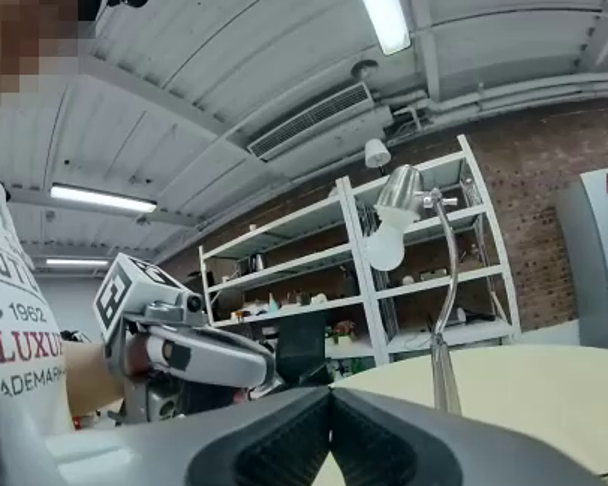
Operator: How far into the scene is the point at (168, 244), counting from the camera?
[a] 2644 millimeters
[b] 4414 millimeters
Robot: b
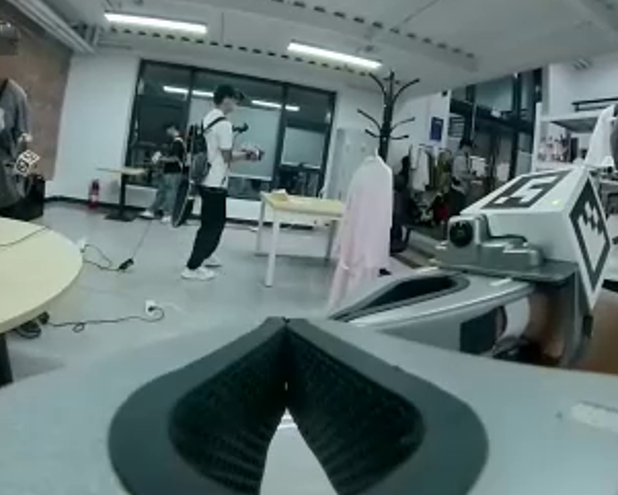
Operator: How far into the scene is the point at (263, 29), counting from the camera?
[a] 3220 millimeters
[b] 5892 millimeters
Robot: a
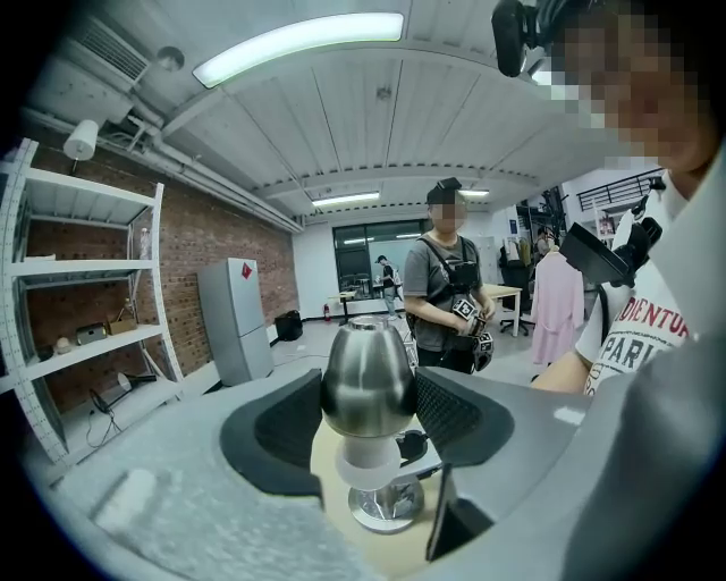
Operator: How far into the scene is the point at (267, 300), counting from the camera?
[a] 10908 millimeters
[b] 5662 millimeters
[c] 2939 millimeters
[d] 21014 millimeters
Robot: c
